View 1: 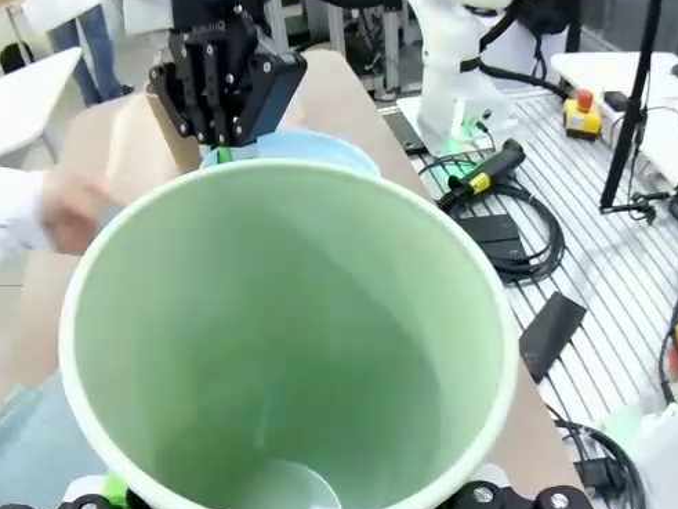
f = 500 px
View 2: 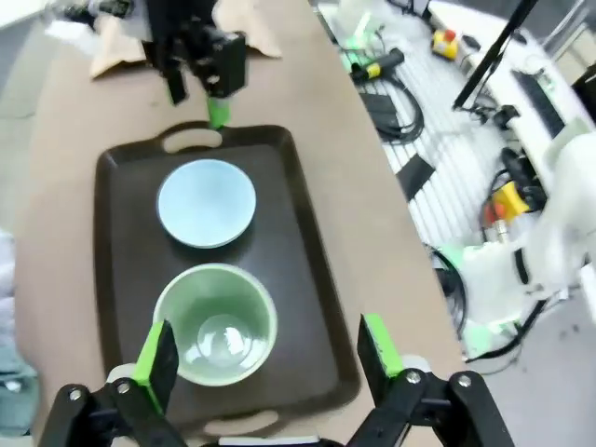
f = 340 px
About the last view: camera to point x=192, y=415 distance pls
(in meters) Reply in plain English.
That's 0.330m.

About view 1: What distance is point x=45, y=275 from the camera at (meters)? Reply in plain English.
It's about 0.631m away.

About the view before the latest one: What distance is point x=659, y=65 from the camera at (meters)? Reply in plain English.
Roughly 1.115m.

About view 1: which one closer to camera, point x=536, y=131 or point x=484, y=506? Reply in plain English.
The closer one is point x=484, y=506.

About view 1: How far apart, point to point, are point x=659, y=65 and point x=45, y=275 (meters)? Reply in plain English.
I get 1.495m.

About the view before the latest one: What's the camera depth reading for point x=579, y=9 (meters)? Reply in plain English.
I'd estimate 2.195m.

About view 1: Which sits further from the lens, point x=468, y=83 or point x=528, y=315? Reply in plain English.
Point x=468, y=83, by depth.

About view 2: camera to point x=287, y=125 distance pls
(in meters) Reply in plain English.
Around 0.517m.

